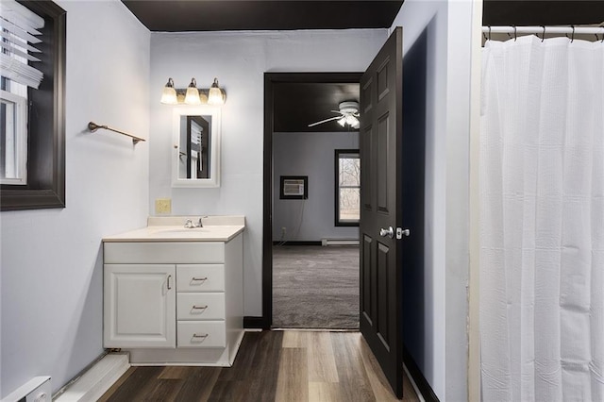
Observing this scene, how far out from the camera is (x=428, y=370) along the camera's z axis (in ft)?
5.88

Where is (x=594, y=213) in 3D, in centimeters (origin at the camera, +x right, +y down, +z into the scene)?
(134, 6, 152)

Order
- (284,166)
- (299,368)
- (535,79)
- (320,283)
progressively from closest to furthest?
(535,79), (299,368), (320,283), (284,166)

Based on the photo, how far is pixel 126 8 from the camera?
2352mm

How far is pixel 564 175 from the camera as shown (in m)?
1.52

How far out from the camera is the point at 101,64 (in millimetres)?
2045

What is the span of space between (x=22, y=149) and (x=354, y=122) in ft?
13.4

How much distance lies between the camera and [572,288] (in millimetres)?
1520

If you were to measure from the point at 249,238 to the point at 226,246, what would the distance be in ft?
2.02

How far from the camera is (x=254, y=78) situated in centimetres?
273

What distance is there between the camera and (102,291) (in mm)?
2041

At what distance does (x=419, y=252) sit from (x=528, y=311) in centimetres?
60

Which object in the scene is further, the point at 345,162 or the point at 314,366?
the point at 345,162

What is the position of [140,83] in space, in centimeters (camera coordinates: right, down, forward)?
(-125, -91, 256)

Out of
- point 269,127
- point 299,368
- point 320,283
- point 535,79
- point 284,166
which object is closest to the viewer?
point 535,79

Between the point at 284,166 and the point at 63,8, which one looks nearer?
the point at 63,8

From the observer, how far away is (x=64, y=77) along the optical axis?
5.61 ft

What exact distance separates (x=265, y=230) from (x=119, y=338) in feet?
4.02

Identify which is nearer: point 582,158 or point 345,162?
point 582,158

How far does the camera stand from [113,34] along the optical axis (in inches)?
86.0

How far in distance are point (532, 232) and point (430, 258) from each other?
0.48 m

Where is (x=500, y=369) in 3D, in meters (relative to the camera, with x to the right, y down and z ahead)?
(0.91, 0.77, 1.52)

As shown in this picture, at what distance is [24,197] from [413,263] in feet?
6.77
